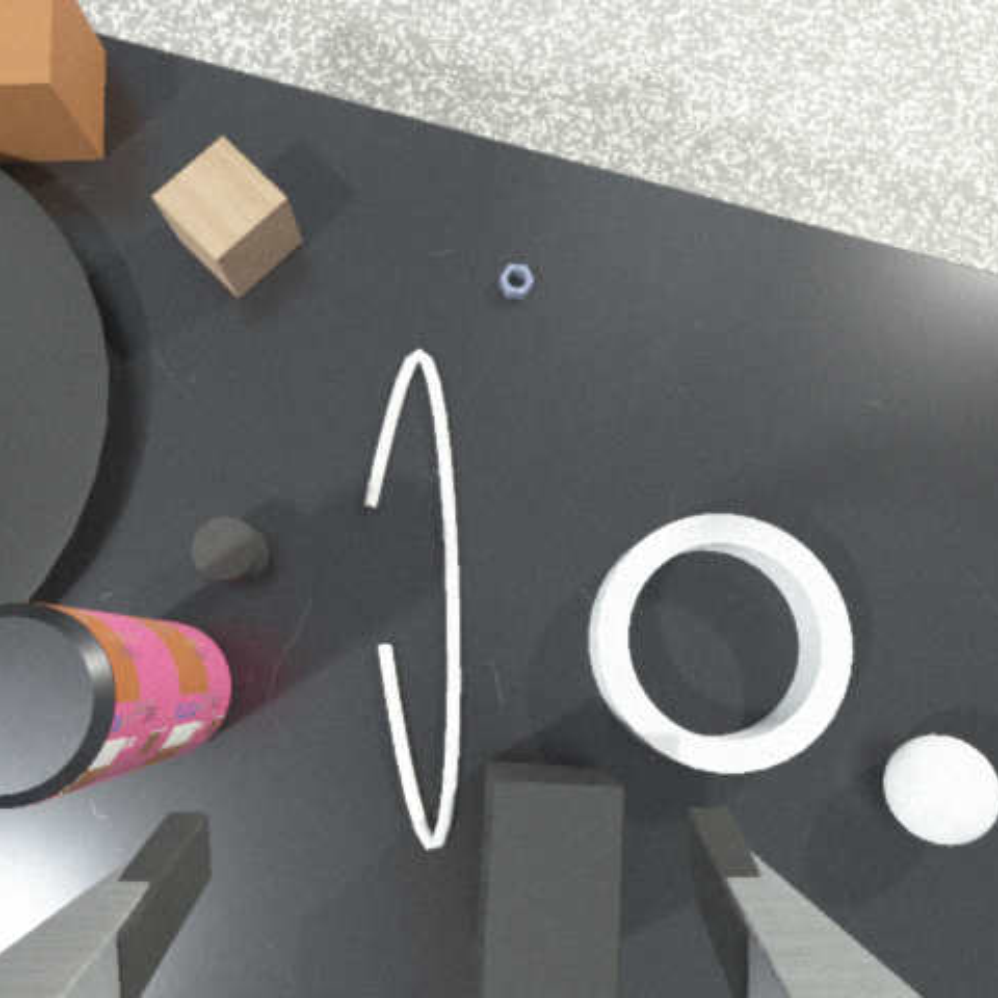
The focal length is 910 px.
Q1. Am I closer to the cap or to the surface at <134, 190>?
A1. cap

Q2. Compared with the jaws, is the nut on the left or the right?
A2. right

Q3. alignment move for the block at pixel <229, 217>? Answer in cm. Leave out the unit. Count right and up as positive.
A3. (-9.8, 14.9)

Q4. I want to know the distance between the gripper fingertips and the box at pixel <549, 882>. Answer in cm. Leave out the unit.
A4. 15.6

Q5. To center the gripper on the roll of tape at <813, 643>, go left or right?
A5. right

Q6. How much farther forward along the tool axis is the block at pixel <229, 217> than the fingertips? Answer in cm. Leave out the unit.
A6. 21.9

Q7. right of the claw: the can? (yes/no)
A7. No.

